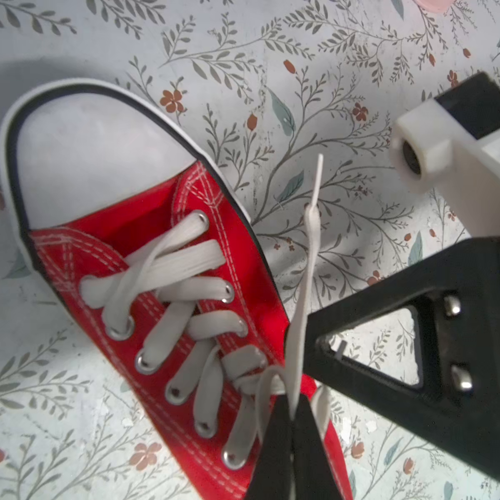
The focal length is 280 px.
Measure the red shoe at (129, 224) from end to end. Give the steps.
Actual size ≈ 13.0 cm
Opposite edges: (30, 92), (254, 392)
Size in the image = √((254 - 30)² + (392 - 92)²) = 374 px
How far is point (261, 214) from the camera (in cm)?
18.1
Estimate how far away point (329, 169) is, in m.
0.205
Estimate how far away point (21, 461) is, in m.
0.126
